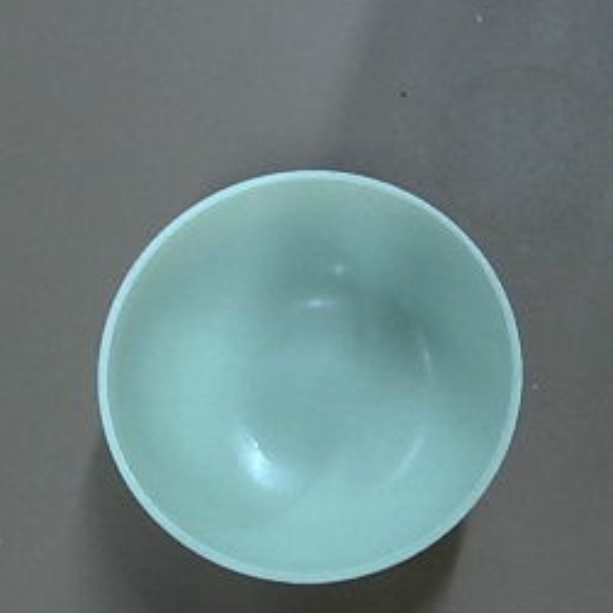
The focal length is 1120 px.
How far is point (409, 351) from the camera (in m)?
0.410
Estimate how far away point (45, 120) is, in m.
0.442
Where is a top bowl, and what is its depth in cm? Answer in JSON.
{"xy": [312, 349], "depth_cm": 41.5}
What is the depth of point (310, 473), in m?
0.405
